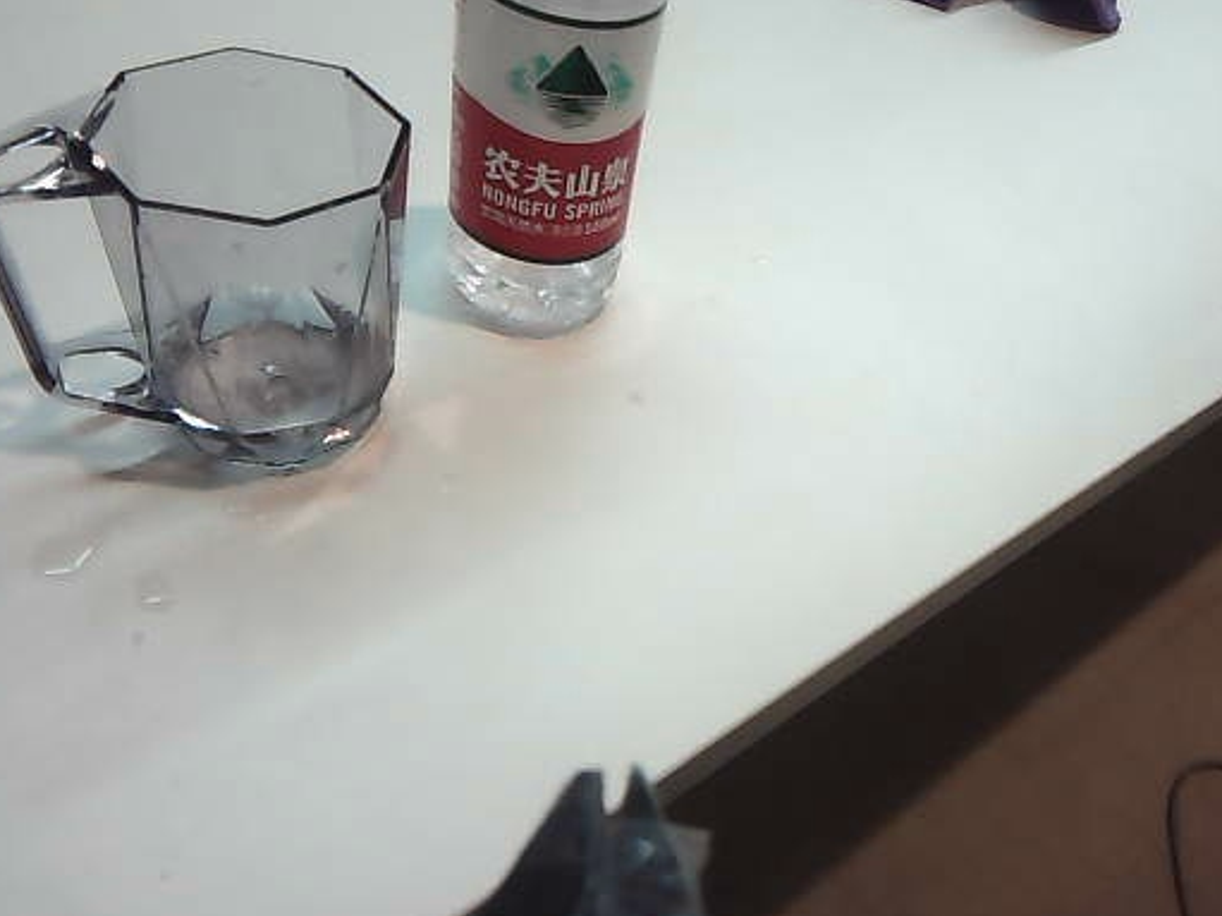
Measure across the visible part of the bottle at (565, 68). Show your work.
Actual span ≈ 6.1 cm
Edges: (455, 64), (651, 72)
Span in the image = √((651 - 455)² + (72 - 64)²) = 196 px
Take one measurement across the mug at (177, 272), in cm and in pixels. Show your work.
Actual span ≈ 10.4 cm
Edges: (166, 419), (194, 56)
Span in the image = √((194 - 166)² + (419 - 56)²) = 364 px
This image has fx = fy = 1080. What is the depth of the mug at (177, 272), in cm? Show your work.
Depth = focal length · actual span / span in the image = 1080 · 10.4 / 364 = 30.9 cm
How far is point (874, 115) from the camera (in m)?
0.57
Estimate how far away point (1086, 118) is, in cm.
61.2
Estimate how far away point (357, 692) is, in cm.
29.2
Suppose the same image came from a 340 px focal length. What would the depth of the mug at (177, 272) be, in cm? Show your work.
Depth = focal length · actual span / span in the image = 340 · 10.4 / 364 = 9.7 cm
